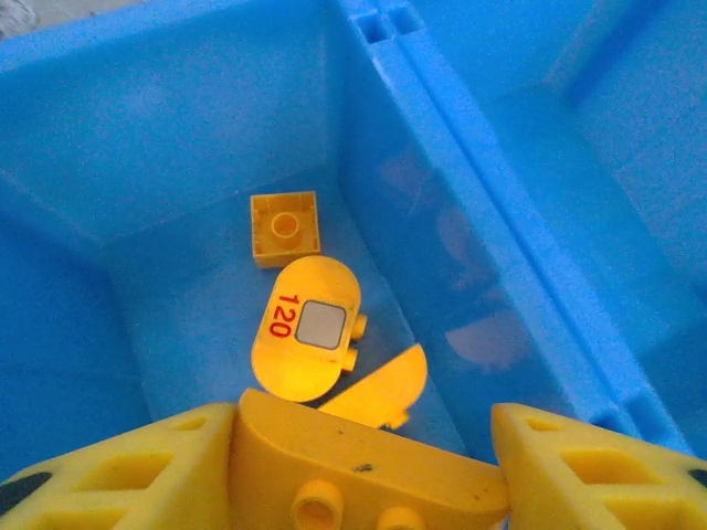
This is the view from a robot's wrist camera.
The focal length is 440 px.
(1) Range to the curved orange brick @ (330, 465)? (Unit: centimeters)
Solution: 7.5cm
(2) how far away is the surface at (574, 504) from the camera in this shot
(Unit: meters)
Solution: 0.058m
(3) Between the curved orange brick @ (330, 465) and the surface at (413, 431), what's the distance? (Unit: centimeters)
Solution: 13.8cm
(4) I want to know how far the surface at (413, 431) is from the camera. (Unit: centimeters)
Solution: 20.3cm
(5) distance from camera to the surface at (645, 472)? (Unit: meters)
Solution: 0.065m
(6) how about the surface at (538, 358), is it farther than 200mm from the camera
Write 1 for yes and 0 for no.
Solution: 0
